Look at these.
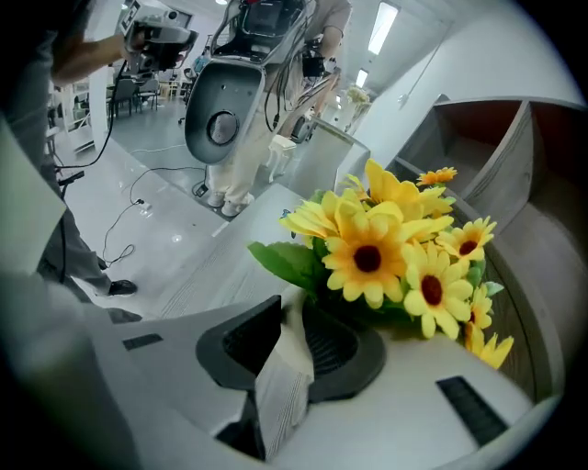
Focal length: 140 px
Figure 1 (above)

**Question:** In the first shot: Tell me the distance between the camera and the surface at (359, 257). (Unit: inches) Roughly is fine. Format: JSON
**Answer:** {"answer_in": 3}

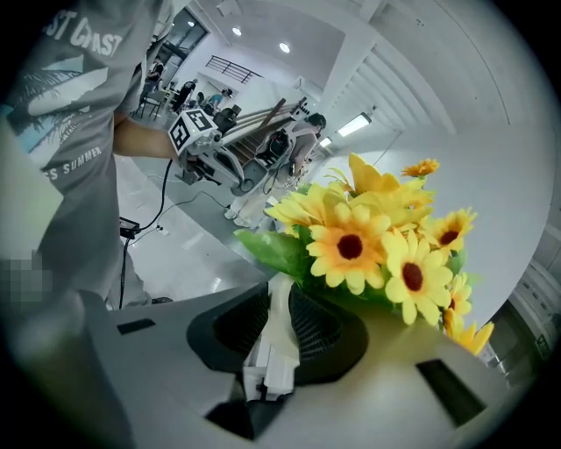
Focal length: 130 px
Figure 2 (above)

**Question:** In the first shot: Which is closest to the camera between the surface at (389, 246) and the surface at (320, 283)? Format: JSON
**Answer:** {"answer": "surface at (389, 246)"}

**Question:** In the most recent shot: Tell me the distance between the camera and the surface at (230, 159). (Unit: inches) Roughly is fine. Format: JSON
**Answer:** {"answer_in": 11}

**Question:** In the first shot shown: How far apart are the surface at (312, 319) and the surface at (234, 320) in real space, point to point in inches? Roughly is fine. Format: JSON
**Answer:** {"answer_in": 2}

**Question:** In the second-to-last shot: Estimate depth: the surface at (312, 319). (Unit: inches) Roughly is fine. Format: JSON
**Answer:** {"answer_in": 3}

